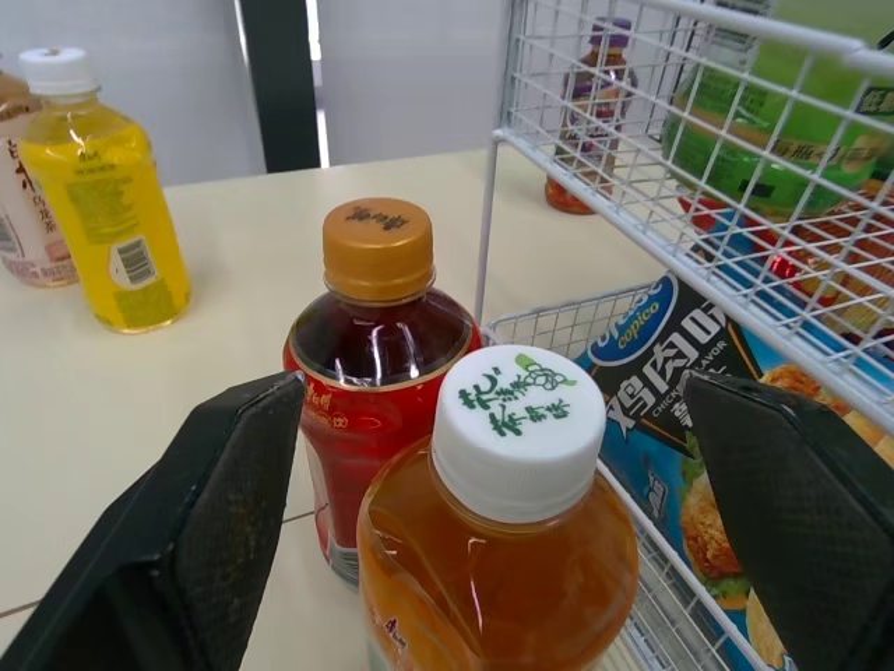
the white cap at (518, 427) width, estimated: 0.028 metres.
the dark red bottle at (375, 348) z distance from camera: 0.155 metres.
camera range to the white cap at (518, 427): 0.091 metres.
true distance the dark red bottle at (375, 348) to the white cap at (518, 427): 0.073 metres.
